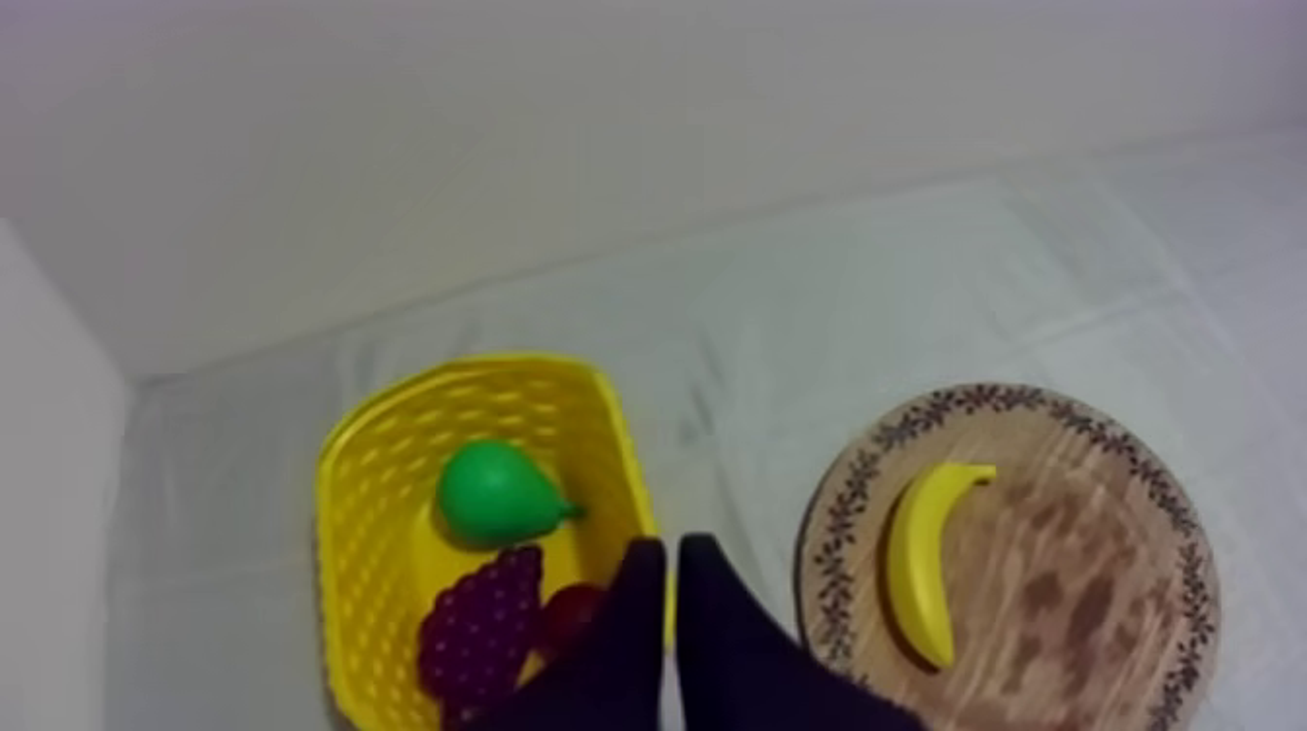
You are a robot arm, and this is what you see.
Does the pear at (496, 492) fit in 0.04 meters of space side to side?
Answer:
No
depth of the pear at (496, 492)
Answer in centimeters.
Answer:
48.2 centimeters
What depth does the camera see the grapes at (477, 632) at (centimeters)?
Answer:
43.6 centimeters
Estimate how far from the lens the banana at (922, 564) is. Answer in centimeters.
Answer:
44.2 centimeters
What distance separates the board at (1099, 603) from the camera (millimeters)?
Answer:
434 millimeters
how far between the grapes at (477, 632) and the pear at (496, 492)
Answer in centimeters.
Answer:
9.4 centimeters
